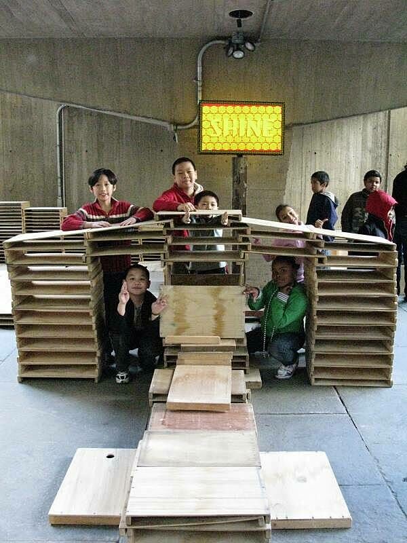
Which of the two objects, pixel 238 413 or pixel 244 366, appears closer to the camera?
pixel 238 413

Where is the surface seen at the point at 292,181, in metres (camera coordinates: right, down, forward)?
(1.93, -1.96, 11.64)

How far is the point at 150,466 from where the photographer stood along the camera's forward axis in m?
3.27

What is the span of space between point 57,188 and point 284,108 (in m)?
6.52

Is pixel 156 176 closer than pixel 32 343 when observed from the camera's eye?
No

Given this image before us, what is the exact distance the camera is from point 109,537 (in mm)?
3182

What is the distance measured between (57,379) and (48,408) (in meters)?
0.66

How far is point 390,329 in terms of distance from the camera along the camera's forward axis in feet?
17.4

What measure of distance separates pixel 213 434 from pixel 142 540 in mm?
932

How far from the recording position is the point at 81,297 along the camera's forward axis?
5504mm

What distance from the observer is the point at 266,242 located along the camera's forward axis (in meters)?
10.2

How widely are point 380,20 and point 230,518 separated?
731 centimetres

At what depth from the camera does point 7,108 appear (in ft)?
41.5

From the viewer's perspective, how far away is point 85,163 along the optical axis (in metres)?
12.4

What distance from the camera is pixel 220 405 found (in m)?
4.02

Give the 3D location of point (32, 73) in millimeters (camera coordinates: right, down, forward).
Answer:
(-2754, -3192, 8625)

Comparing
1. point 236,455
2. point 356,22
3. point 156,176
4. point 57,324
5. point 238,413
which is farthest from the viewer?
point 156,176

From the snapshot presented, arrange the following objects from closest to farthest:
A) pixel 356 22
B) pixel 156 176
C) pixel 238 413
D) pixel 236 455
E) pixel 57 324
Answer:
pixel 236 455
pixel 238 413
pixel 57 324
pixel 356 22
pixel 156 176

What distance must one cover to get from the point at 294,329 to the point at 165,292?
141 cm

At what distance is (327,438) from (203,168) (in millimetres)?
6014

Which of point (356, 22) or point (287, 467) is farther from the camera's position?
point (356, 22)

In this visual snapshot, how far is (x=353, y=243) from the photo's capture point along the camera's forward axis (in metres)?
5.31

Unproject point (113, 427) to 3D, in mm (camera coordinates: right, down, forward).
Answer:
(-756, 1310, 4496)
